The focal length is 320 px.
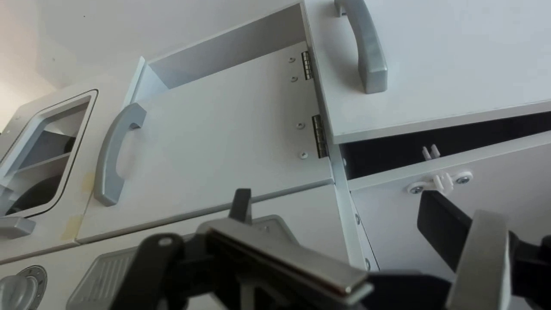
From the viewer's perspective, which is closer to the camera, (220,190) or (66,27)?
(220,190)

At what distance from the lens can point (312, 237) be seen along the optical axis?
204 millimetres

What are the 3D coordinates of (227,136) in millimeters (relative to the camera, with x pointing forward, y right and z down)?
(291, -46, -19)

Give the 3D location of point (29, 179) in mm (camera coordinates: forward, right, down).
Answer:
(440, -344, 32)

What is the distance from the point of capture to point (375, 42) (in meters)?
0.203

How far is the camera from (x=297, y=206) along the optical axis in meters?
0.222

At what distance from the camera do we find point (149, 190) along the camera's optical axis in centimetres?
28.7

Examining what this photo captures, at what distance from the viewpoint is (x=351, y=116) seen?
20.2 centimetres

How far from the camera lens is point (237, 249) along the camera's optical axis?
4.04 inches

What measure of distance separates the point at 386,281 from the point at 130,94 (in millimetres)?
415

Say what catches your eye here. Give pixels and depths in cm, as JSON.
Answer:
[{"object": "grey handle", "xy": [368, 51], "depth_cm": 20.0}]

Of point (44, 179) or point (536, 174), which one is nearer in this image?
point (536, 174)

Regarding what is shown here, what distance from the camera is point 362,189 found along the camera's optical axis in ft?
0.742

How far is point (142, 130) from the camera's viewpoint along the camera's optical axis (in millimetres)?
350

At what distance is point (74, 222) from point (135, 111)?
0.130m

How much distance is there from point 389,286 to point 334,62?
17.9 centimetres

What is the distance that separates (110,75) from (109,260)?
31.7 cm

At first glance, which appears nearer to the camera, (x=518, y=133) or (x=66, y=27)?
(x=518, y=133)
